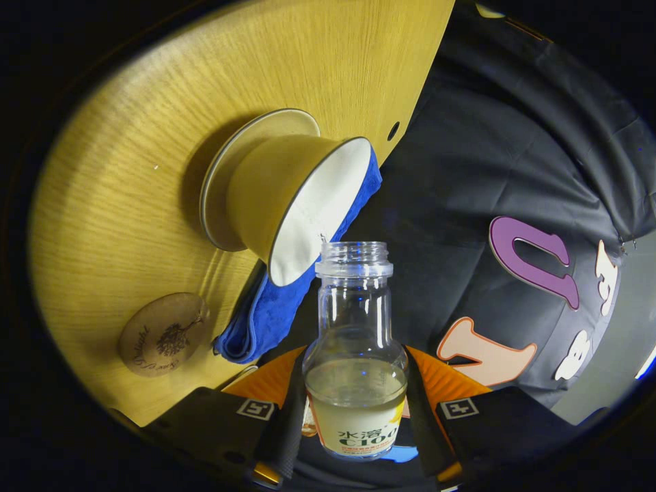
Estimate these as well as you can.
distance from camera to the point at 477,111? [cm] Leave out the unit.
37.5
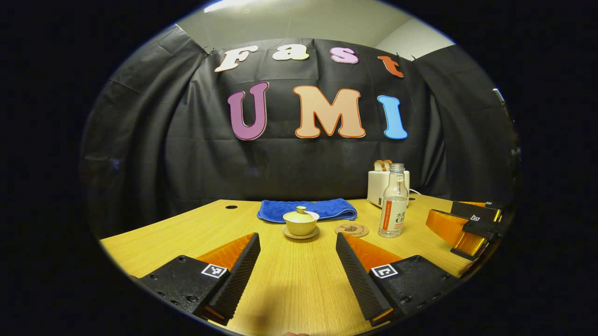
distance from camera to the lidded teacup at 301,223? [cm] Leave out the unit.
29.7
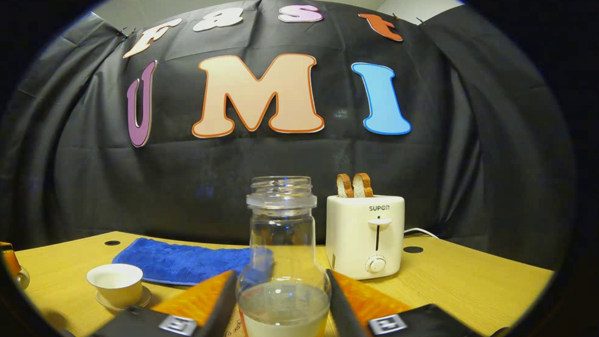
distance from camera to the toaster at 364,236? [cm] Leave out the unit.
30.3
